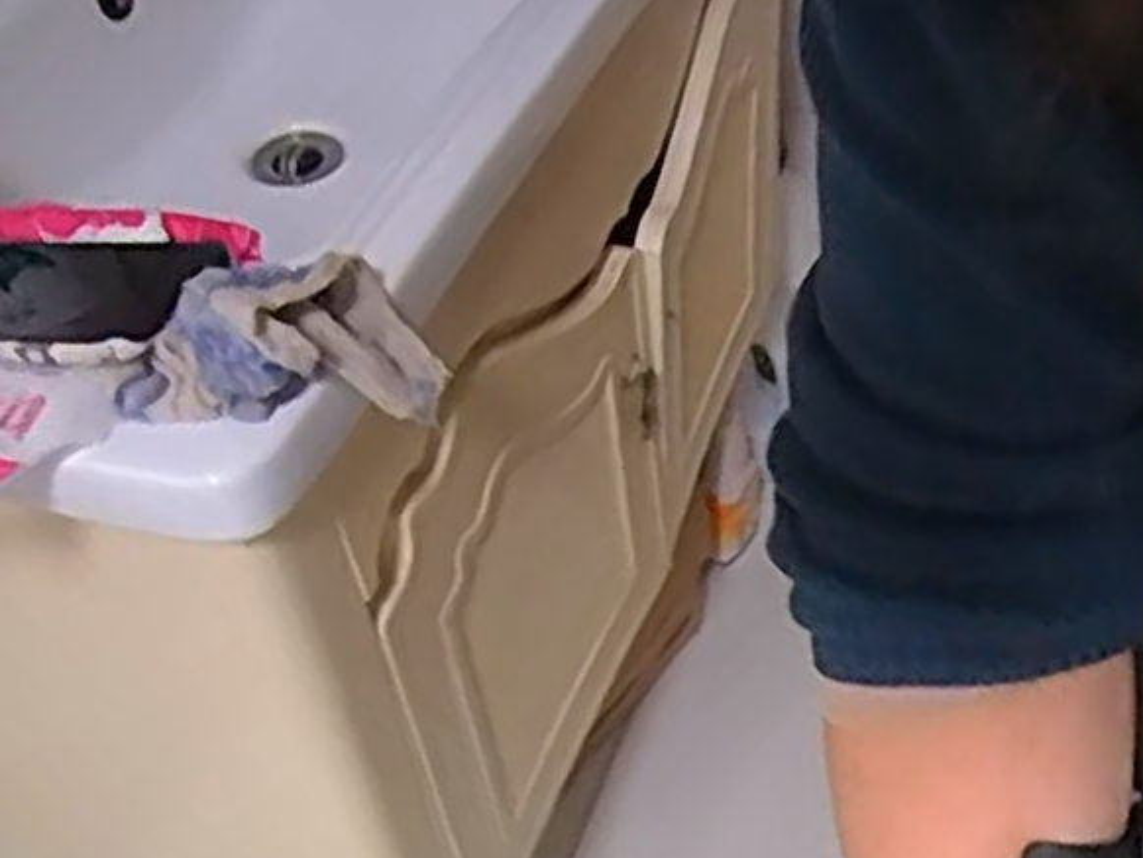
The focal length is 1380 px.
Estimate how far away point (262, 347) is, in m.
0.51
